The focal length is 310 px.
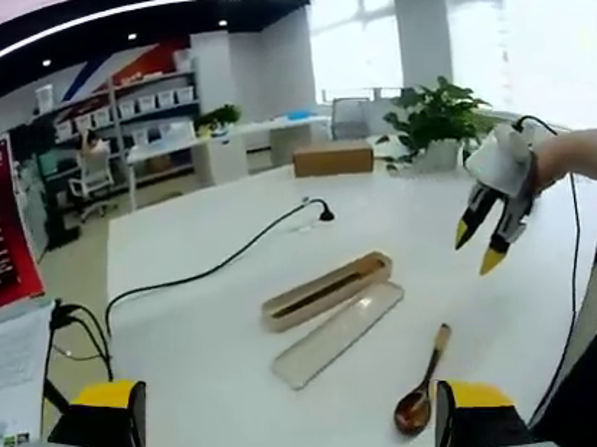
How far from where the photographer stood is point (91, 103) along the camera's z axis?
4128 millimetres

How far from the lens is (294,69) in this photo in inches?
182.53

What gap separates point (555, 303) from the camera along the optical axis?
364mm

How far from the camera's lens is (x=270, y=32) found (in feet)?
16.18

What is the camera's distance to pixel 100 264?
2397mm

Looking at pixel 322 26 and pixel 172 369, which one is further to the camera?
pixel 322 26

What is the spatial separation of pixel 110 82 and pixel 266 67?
294.8 cm

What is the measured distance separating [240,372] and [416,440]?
0.755 feet

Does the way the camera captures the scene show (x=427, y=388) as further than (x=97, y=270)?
No

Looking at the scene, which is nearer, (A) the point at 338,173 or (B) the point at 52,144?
(A) the point at 338,173

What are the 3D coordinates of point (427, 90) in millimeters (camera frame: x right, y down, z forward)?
(499, -530, 1038)

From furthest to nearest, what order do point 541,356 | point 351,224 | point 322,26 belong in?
point 322,26
point 351,224
point 541,356

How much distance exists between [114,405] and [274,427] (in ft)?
0.84

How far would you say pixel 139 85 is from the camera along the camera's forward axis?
445.0 centimetres

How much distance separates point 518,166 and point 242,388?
41.2cm

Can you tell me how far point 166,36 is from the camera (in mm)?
4466

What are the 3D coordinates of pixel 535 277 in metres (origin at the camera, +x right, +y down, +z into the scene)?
(0.444, 0.092, 0.437)

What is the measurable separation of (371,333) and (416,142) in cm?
87.9

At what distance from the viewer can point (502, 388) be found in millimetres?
264

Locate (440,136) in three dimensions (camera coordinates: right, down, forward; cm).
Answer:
(53.5, -33.9, 103.9)

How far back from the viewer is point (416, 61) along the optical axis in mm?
2699

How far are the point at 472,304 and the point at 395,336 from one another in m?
0.14

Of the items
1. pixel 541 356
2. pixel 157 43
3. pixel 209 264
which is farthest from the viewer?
pixel 157 43
